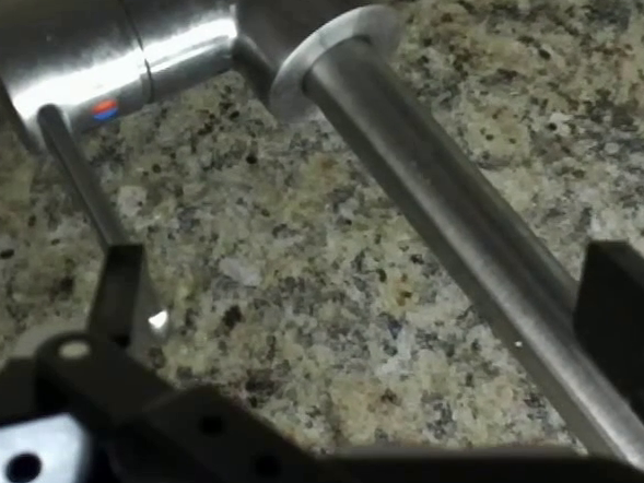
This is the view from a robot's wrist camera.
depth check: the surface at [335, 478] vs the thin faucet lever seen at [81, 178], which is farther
the thin faucet lever seen at [81, 178]
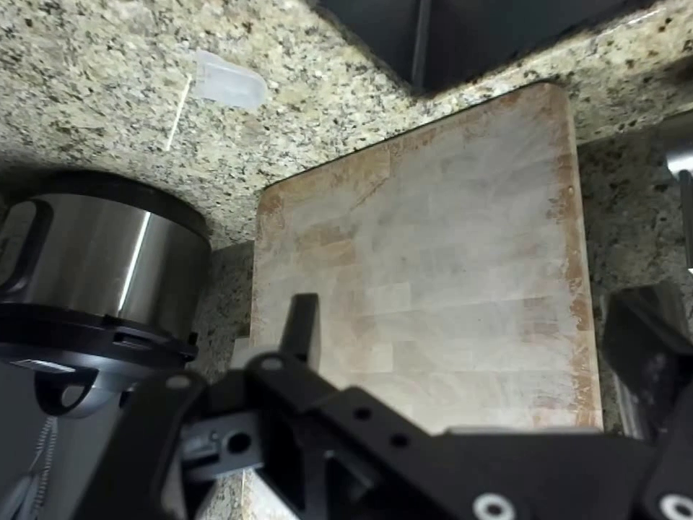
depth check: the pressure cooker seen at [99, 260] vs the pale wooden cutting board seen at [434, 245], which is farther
the pressure cooker
